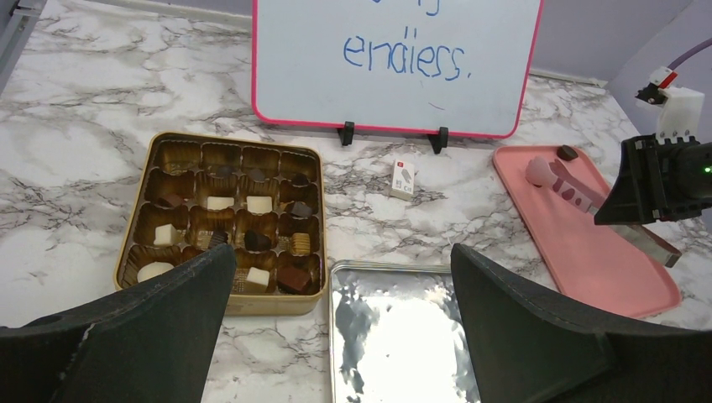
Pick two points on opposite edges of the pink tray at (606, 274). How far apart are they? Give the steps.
Physical size ≈ 32.3 cm
Edges: (498, 150), (644, 316)
Size in the image = sqrt((644 - 498)^2 + (316 - 150)^2) = 221 px
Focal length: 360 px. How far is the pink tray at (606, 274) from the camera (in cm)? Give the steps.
Distance from the camera = focal length * physical size / size in the image = 360 * 32.3 / 221 = 52.6 cm
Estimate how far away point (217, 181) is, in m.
0.39
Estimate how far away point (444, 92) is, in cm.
53.9
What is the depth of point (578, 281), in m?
0.51
